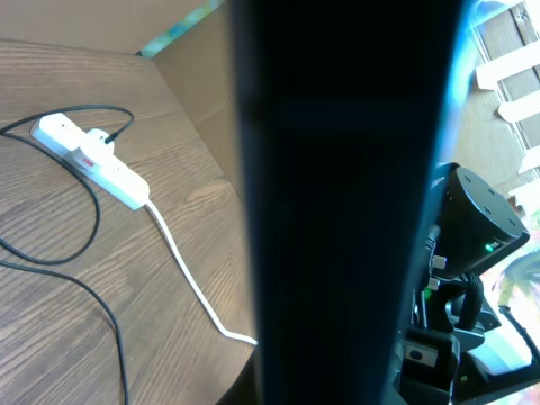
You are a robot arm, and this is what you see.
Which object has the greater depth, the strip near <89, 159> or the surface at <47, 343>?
strip near <89, 159>
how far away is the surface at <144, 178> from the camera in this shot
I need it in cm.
76.0
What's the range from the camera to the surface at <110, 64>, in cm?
84.8
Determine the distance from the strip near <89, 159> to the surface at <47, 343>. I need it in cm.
27.0
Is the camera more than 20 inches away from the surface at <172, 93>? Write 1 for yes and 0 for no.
1
